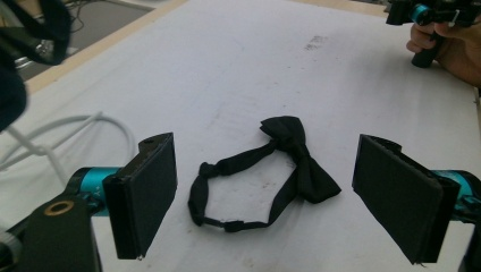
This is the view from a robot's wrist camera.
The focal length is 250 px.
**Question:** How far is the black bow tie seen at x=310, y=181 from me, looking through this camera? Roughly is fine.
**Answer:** about 8 in

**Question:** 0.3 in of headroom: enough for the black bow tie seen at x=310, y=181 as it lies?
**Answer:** nope

